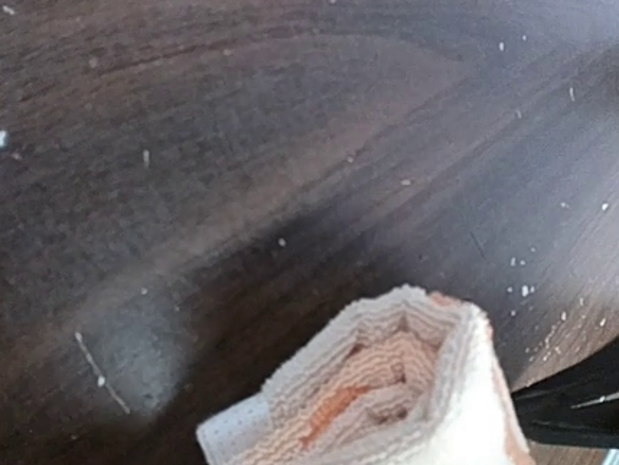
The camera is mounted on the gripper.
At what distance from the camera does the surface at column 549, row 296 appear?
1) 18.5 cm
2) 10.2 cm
1
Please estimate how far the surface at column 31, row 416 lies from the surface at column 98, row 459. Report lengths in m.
0.016 m
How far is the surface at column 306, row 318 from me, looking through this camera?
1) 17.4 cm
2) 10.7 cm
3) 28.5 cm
2
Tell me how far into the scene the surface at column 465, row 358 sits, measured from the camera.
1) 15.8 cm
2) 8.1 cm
2
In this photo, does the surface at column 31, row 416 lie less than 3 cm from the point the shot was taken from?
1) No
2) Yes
1
